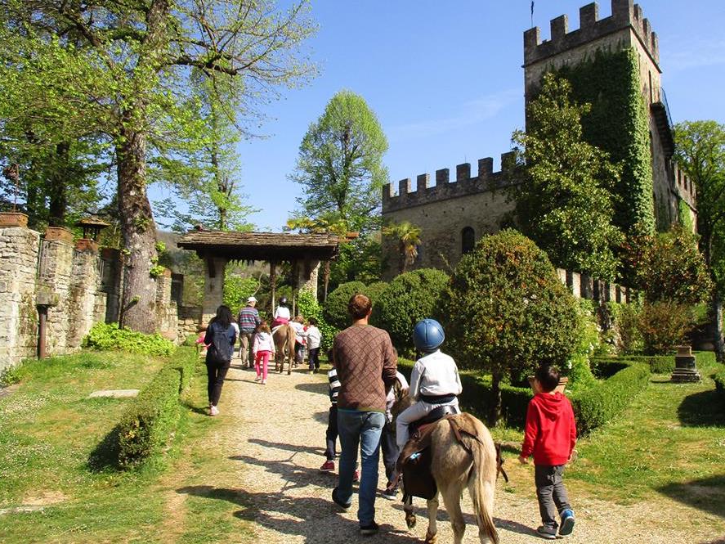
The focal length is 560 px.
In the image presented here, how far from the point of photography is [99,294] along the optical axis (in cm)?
1449

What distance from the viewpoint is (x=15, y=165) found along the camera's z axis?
12.5 m

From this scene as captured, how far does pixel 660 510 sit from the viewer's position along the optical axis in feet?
19.0

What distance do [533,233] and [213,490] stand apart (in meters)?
19.7

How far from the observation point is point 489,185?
30.5 m

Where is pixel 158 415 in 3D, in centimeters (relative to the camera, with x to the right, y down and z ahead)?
(-249, 175, 690)

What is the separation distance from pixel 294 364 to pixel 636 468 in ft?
35.6

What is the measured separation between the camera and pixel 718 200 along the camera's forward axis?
36.3 metres

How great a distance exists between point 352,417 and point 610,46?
82.6 ft

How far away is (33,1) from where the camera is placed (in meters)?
14.6

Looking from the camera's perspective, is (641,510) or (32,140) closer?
(641,510)

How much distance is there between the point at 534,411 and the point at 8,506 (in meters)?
5.45

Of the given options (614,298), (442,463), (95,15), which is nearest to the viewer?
(442,463)

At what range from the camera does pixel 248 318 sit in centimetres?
1437

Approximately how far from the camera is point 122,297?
619 inches

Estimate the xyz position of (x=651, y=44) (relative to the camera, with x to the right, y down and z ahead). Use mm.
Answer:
(13660, -10724, 26377)

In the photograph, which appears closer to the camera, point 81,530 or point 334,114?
point 81,530

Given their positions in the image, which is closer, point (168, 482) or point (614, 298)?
point (168, 482)

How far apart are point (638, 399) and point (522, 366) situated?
481 centimetres

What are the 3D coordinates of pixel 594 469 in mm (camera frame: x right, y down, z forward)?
(3089, 2621, 7447)

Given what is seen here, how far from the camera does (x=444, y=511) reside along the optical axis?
221 inches

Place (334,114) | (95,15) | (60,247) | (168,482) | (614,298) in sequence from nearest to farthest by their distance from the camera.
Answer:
(168,482) → (60,247) → (95,15) → (614,298) → (334,114)

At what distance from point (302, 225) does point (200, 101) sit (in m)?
15.6
